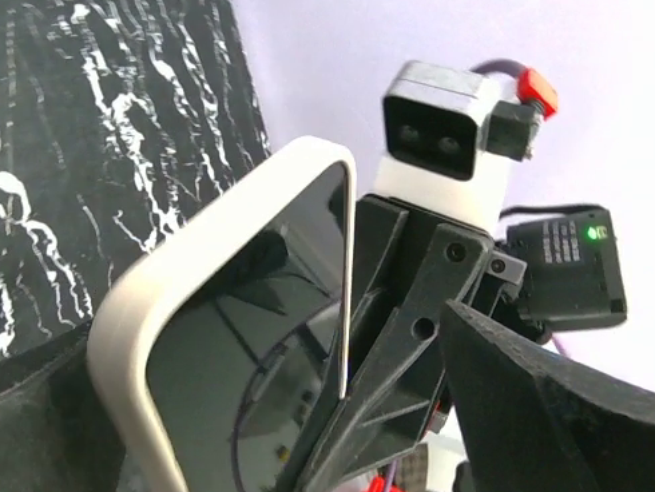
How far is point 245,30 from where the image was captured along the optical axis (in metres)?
0.661

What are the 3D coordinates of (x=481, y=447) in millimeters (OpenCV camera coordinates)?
(34, 45, 117)

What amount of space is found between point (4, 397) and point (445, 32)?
0.606m

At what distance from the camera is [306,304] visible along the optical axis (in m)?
0.134

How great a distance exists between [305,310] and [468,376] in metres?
0.043

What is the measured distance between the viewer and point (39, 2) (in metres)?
0.378

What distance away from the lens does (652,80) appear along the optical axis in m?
0.544

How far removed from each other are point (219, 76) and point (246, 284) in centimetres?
55.3

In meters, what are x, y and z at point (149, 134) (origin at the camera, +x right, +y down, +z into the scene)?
(-0.165, -0.103, 0.477)

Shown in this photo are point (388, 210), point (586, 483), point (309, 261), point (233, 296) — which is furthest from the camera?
point (388, 210)

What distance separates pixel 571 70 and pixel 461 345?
1.746 ft

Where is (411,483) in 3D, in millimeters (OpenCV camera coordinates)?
(246, 701, 1548)

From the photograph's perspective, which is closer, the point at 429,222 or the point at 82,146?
the point at 429,222

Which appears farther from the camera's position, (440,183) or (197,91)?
(197,91)

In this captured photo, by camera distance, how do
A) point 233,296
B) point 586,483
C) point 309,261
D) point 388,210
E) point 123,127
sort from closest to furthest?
point 586,483, point 233,296, point 309,261, point 388,210, point 123,127

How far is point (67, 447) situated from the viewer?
0.311ft

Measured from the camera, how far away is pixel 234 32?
0.644 metres

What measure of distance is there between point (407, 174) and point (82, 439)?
6.85 inches

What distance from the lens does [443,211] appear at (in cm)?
23.1

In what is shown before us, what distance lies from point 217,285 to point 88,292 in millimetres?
348

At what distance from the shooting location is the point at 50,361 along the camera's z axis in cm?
9.4

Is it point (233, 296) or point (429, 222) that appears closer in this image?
point (233, 296)

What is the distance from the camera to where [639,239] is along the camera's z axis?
0.618 metres
